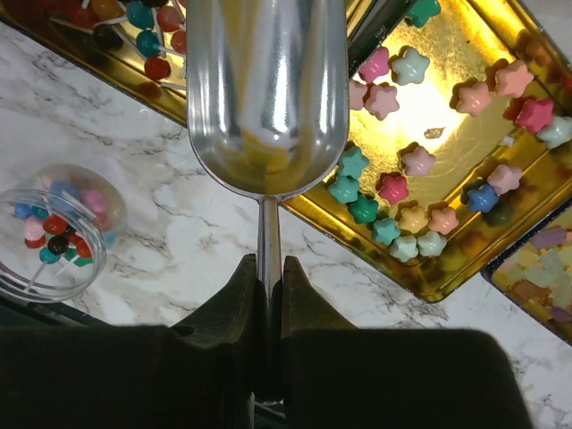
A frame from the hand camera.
farther from lens, the spot at column 127, row 330 or the spot at column 192, row 44: The spot at column 192, row 44.
more distant of the spot at column 114, row 262 / the spot at column 177, row 59: The spot at column 114, row 262.
the spot at column 59, row 311 distance to camera: 33.7 cm.
dist the spot at column 59, row 311 to the spot at column 127, row 330: 37.6 cm.
